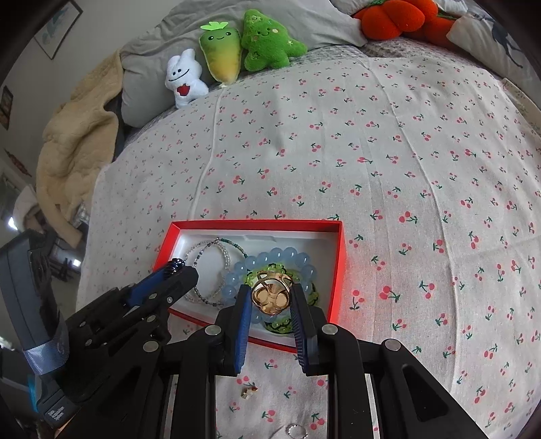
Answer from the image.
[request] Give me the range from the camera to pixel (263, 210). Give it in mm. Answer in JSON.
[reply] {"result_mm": 229}
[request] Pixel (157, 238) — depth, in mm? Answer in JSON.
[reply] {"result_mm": 282}
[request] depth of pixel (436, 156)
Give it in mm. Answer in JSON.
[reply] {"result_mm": 177}
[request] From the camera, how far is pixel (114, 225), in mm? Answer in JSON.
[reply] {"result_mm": 382}
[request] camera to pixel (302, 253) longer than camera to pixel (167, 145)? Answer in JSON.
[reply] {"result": false}
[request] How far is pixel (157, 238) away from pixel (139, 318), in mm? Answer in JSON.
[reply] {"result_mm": 204}
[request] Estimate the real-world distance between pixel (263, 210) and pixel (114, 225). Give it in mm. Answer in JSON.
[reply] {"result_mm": 387}
